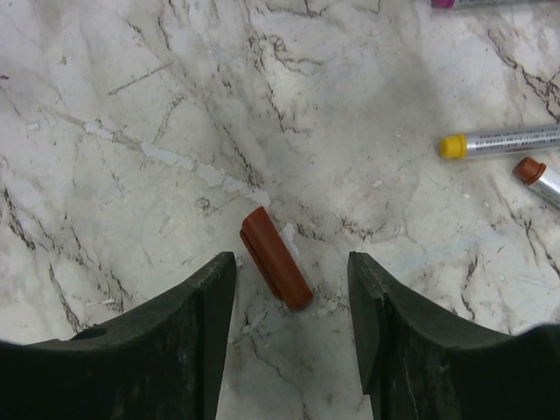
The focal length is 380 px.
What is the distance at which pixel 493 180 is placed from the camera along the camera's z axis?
0.507 feet

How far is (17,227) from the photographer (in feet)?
0.564

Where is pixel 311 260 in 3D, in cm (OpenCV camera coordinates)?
(1.3, 2.1, 15.8)

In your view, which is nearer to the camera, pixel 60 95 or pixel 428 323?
pixel 428 323

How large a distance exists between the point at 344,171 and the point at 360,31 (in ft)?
0.214

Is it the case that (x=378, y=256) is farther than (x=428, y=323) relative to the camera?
Yes

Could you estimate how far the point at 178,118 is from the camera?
0.171 meters

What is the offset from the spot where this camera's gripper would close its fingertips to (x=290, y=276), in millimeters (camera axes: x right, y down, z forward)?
(-1, 7, 1)

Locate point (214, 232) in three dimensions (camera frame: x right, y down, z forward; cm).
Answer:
(-2.7, 1.0, 16.3)

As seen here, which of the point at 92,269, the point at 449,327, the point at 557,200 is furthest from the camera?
the point at 92,269

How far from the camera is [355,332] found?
0.134 m

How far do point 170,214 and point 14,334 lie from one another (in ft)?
0.267

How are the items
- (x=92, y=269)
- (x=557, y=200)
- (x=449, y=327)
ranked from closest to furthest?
(x=449, y=327) < (x=557, y=200) < (x=92, y=269)

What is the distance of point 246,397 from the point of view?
0.153 meters

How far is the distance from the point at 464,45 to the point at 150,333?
171 mm

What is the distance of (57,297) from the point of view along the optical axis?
16.6 centimetres

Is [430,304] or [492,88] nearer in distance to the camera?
[430,304]

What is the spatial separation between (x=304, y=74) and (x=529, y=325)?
5.61 inches

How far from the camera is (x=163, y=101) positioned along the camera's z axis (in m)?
0.173

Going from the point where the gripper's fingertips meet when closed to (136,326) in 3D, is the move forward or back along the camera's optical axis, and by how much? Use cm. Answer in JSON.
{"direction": "back", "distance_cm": 7.2}

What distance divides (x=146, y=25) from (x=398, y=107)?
121 millimetres

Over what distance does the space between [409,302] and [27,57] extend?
0.197 metres

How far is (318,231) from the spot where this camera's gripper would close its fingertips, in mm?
18

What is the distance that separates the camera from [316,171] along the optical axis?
0.533 ft

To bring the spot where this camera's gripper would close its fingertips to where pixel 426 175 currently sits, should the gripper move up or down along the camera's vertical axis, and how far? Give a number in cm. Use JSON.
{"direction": "up", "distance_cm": 3.4}

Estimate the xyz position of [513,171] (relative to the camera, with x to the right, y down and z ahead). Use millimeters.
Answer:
(100, -17, 154)

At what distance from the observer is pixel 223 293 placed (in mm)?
125
